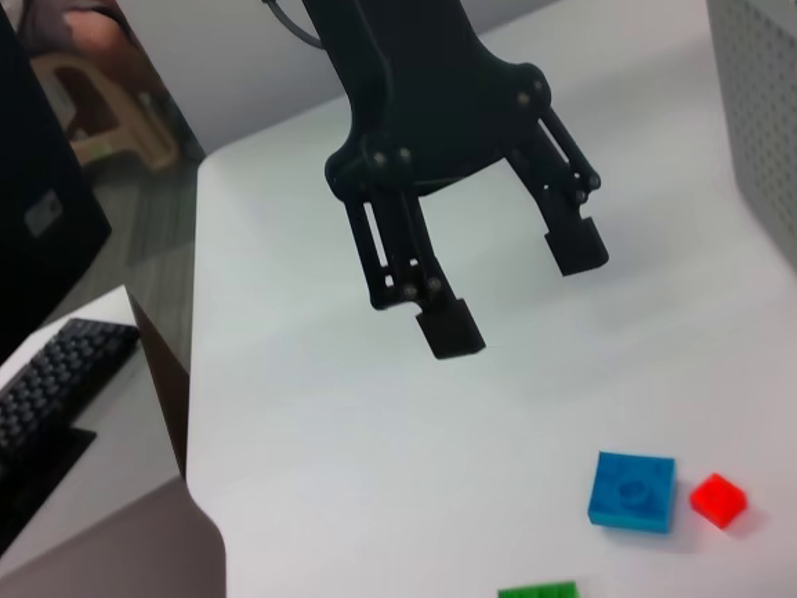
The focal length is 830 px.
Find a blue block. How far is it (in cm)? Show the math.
Location: (631, 492)
Edges: (628, 531), (637, 455)
Span in the image = √((637 - 628)² + (531 - 455)²) = 77 px
Actual span ≈ 3.3 cm
Distance from the camera = focal length · actual span / span in the image = 830 · 3.3 / 77 = 35.6 cm
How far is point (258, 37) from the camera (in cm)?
77.7
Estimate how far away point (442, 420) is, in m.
0.432
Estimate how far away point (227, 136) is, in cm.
84.2
